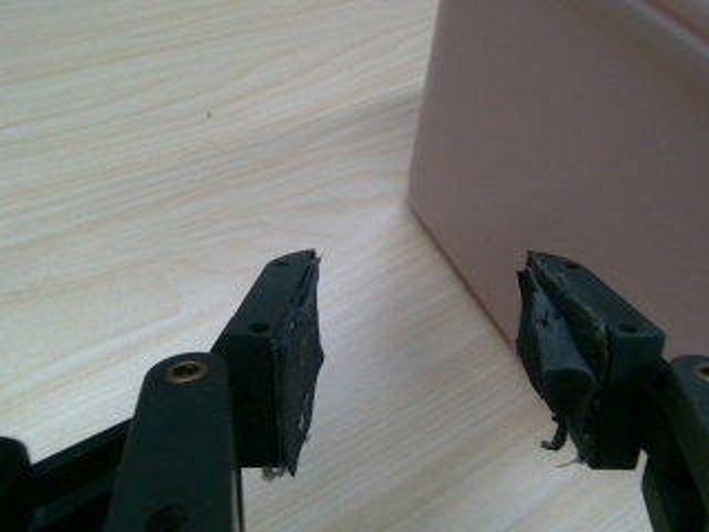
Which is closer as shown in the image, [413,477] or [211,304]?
[413,477]

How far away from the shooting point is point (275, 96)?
0.880 feet

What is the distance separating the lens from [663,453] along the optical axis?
67mm

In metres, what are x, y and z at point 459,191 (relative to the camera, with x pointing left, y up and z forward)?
(-0.040, 0.028, 0.179)

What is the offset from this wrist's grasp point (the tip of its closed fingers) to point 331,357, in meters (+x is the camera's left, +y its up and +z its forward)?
(0.025, -0.027, 0.070)

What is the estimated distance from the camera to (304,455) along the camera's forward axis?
163 mm

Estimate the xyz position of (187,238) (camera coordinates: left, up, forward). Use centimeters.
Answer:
(7.1, 1.2, 21.0)

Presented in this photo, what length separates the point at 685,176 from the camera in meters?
0.096

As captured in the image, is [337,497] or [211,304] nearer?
[337,497]

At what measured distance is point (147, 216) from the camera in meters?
0.216

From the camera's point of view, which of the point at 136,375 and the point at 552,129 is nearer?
the point at 552,129

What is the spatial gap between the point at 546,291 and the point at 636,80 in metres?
0.050

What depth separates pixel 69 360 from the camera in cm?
17.7

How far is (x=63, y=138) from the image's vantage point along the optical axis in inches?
9.47

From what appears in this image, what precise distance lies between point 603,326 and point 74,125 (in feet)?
0.858

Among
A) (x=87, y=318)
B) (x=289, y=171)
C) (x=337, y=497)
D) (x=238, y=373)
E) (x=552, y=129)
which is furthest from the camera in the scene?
(x=289, y=171)

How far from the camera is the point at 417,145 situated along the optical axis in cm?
19.6

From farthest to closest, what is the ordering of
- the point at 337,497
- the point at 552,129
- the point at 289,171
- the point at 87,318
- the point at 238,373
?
the point at 289,171, the point at 87,318, the point at 337,497, the point at 552,129, the point at 238,373

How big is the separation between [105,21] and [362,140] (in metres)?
0.184

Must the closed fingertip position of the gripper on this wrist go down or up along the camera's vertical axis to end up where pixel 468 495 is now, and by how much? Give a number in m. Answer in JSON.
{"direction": "down", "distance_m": 0.069}

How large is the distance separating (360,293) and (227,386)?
133 mm

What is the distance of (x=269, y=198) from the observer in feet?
0.742

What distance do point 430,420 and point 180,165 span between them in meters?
0.164

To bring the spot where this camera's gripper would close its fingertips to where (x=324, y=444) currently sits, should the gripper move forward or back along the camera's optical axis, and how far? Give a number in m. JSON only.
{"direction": "forward", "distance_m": 0.052}

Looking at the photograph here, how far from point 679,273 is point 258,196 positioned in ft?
0.566

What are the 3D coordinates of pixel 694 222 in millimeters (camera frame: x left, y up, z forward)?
(-73, 9, 98)

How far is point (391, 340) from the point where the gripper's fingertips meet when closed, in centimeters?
7.9
